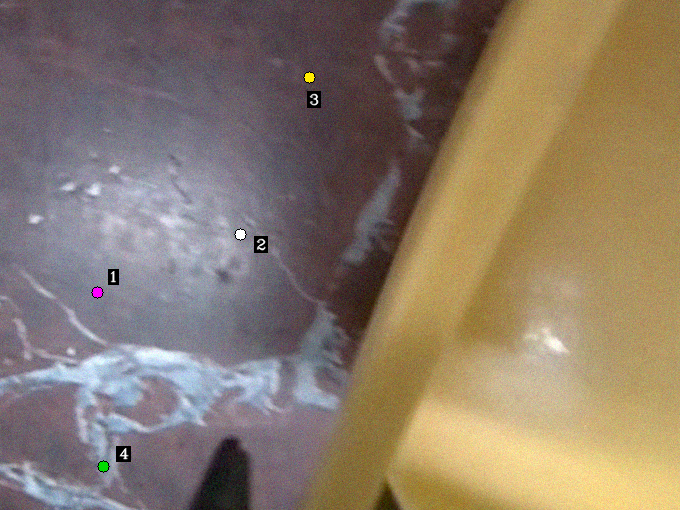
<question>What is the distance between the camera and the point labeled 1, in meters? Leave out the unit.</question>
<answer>0.129</answer>
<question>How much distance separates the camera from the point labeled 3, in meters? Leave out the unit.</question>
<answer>0.108</answer>
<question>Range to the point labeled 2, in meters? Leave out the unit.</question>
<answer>0.121</answer>
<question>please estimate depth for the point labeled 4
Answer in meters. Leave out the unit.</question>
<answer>0.146</answer>
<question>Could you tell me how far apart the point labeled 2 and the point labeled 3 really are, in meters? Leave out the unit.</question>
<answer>0.033</answer>
